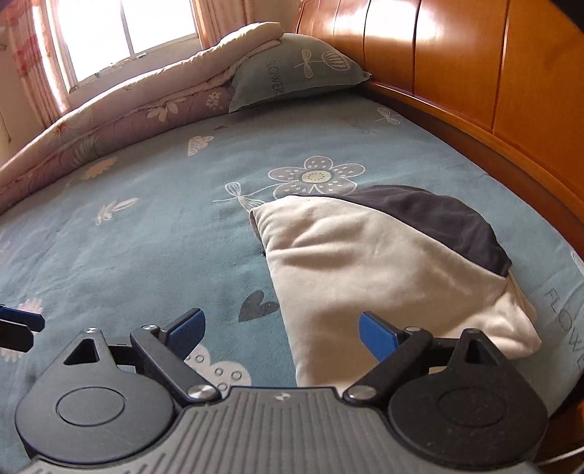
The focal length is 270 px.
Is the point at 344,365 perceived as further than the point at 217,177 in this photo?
No

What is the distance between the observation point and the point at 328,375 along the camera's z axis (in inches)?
7.28

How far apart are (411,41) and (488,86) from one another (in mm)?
265

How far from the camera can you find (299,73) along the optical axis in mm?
690

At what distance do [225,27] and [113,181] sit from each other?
77.63 inches

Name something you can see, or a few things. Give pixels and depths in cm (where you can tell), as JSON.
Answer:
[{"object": "blue flowered bedsheet", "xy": [145, 233], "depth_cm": 40.0}, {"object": "blue pillow", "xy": [295, 69], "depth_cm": 68.7}, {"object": "folded cream garment", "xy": [369, 269], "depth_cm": 23.0}, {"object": "orange wooden headboard", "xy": [474, 61], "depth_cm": 32.0}, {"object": "rolled floral quilt", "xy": [109, 123], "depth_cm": 77.5}, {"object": "window", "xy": [123, 32]}]

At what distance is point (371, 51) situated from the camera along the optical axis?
0.638 metres

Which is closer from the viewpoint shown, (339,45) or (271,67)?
(271,67)

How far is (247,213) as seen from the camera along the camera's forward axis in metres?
0.391

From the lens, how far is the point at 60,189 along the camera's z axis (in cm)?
69.3

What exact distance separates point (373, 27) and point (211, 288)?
2.742 feet

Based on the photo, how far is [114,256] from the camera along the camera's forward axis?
1.218ft

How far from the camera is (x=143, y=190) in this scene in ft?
1.692

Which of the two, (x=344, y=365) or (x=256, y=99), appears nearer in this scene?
(x=344, y=365)

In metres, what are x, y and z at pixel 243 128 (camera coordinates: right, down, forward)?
(-0.104, -0.327, 0.672)

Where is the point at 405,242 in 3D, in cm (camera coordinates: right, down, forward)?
(11.5, -0.8, 23.7)

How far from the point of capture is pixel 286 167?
1.568 ft

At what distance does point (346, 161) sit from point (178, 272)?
33.9 centimetres
